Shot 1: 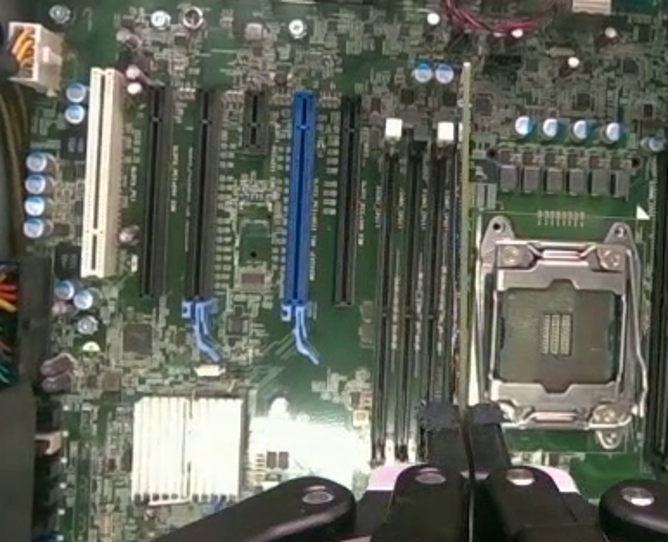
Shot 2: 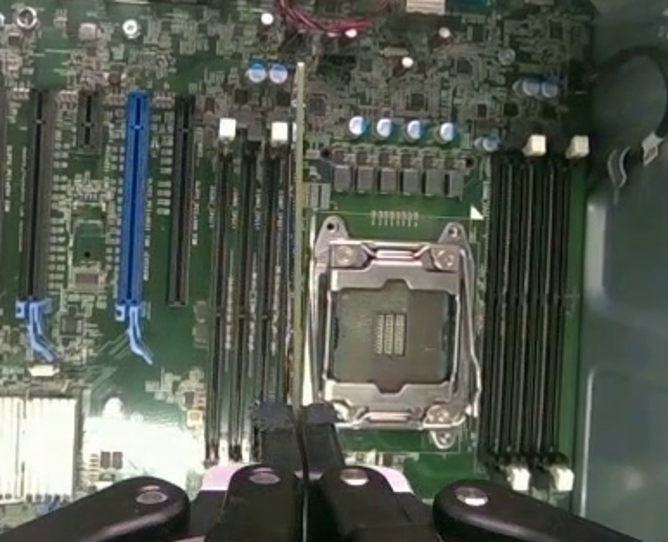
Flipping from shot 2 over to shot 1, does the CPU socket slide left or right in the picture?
right

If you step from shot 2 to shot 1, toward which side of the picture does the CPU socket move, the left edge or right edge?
right edge

